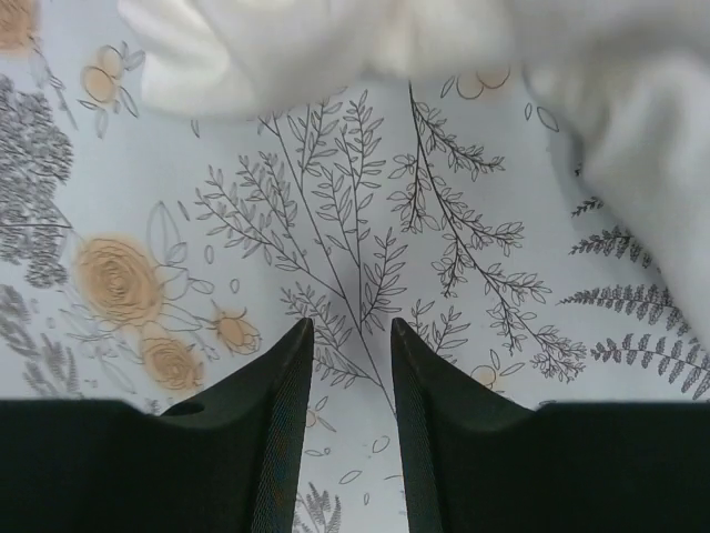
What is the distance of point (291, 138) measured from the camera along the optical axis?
147 millimetres

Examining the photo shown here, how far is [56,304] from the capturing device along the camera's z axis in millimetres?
194

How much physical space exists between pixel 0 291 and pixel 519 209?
0.739 ft

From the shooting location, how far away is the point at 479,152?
13.6 cm

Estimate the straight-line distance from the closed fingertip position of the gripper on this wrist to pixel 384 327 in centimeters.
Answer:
1.9

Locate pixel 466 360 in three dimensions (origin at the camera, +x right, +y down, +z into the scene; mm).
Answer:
(41, 33, 162)

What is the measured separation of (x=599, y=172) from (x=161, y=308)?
0.557 ft

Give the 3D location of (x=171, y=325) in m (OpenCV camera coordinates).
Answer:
(-0.078, 0.023, 0.184)

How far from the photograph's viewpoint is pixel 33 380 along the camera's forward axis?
8.42 inches

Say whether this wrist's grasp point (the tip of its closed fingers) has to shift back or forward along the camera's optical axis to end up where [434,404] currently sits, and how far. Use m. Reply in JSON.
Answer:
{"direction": "back", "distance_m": 0.071}

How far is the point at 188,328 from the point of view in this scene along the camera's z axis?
7.21 inches

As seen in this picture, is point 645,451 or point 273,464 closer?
point 645,451

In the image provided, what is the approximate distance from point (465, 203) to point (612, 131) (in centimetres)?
4.7

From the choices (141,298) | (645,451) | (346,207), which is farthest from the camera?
(141,298)

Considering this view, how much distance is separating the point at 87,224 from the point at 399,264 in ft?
0.419

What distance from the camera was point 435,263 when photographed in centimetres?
15.1

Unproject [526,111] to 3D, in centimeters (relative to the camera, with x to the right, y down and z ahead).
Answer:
(5.1, -4.8, 12.9)

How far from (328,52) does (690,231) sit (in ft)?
0.406

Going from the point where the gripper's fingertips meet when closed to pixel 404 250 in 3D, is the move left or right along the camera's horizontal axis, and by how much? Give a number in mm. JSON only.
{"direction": "right", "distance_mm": 18}

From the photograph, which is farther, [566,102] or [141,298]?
[141,298]

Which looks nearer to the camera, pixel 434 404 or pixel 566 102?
pixel 434 404

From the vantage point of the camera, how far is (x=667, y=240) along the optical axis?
134 mm

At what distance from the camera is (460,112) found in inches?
5.24

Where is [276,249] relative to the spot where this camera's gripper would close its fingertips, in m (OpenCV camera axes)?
(-0.028, -0.027, 0.013)

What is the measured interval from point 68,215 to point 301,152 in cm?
10.4

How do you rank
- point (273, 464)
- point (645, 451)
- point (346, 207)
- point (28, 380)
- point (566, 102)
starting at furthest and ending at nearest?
point (28, 380) > point (346, 207) > point (566, 102) > point (273, 464) > point (645, 451)

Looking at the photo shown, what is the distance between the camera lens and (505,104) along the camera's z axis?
0.130 m
